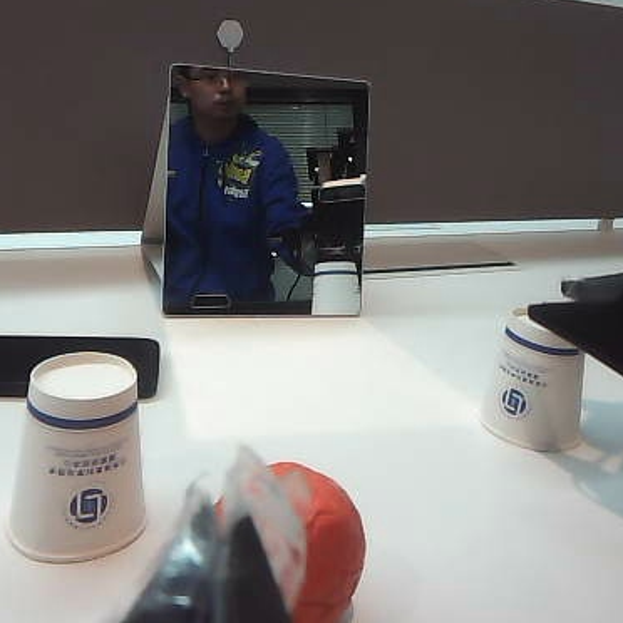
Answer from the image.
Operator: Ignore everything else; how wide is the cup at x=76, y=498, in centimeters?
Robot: Maybe 5.9 cm.
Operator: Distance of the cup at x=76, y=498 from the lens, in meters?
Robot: The camera is 0.376 m from the cup at x=76, y=498.
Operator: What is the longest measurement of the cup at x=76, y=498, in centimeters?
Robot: I'd say 10.1 cm.
